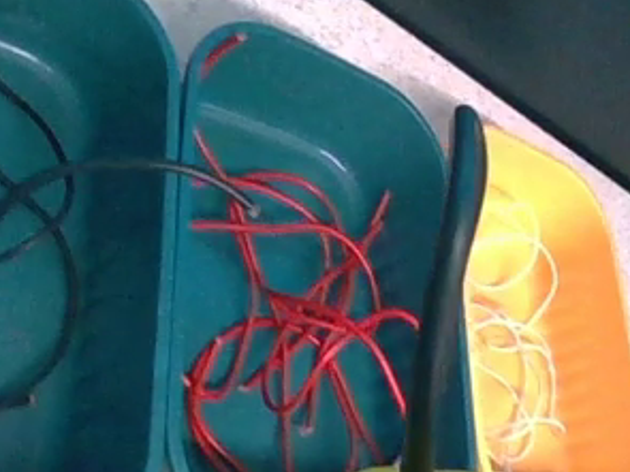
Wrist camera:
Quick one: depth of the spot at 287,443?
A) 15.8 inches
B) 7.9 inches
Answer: A
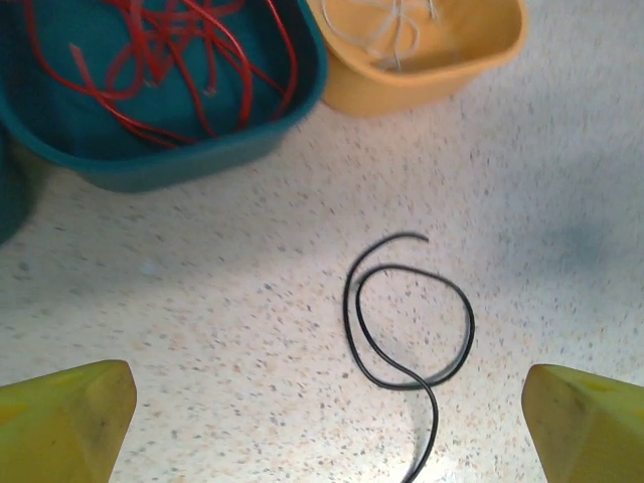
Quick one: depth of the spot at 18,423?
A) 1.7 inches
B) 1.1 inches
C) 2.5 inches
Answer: C
